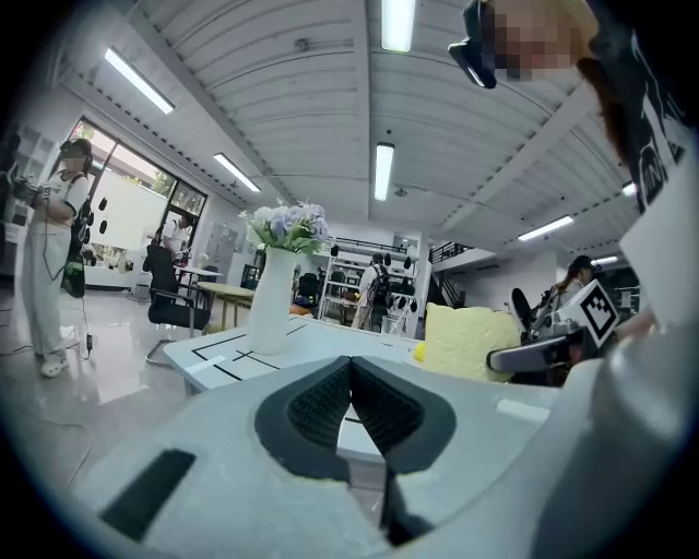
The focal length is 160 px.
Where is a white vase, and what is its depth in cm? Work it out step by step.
Pixel: (268, 323)
Edge pixels: (254, 299), (290, 303)
Span in pixels = sqrt((290 - 254)^2 + (303 - 299)^2) = 36 px
Actual span ≈ 8.1 cm
Distance from the camera = focal length * actual span / span in pixels = 160 * 8.1 / 36 = 36.0 cm
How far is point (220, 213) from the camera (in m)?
3.439
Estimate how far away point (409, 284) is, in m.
3.570
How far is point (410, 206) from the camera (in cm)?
339.2
